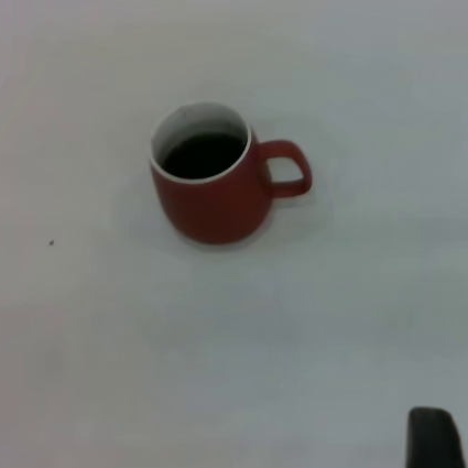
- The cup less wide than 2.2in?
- No
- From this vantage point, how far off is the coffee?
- 22.2in
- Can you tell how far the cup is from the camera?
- 20.0in
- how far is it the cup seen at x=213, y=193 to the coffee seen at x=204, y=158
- 2.6in
